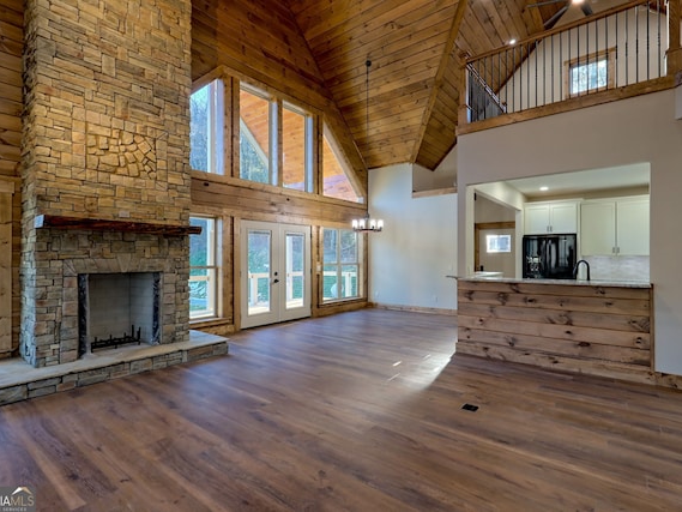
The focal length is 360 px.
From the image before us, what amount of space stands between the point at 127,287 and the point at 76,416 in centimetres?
231

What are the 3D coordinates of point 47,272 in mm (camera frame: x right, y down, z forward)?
(-3142, 180, 3908)

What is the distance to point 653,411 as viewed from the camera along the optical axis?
3.12 meters

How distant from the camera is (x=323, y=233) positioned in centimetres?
815

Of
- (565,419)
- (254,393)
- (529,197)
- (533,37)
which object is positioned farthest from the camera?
(529,197)

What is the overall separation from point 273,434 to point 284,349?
8.24 ft

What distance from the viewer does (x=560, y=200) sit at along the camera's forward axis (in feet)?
22.0

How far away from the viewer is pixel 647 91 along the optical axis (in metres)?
3.79

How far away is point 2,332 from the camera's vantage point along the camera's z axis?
412 centimetres

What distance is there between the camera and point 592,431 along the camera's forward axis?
279 cm

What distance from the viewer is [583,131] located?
13.7ft

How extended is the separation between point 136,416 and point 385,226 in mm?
7057

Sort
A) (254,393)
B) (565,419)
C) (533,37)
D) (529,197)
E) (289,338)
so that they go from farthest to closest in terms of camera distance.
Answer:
(529,197)
(289,338)
(533,37)
(254,393)
(565,419)

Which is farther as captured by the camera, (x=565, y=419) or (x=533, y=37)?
(x=533, y=37)

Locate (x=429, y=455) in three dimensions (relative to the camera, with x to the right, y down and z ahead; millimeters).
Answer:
(600, 1346, 2458)

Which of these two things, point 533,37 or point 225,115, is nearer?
point 533,37

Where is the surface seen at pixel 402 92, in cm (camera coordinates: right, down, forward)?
(127, -338, 753)

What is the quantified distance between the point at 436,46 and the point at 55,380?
740 centimetres

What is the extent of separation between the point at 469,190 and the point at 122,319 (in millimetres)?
5115

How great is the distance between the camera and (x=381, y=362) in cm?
458

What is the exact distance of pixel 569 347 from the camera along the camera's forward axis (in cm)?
422

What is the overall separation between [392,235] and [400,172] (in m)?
1.57
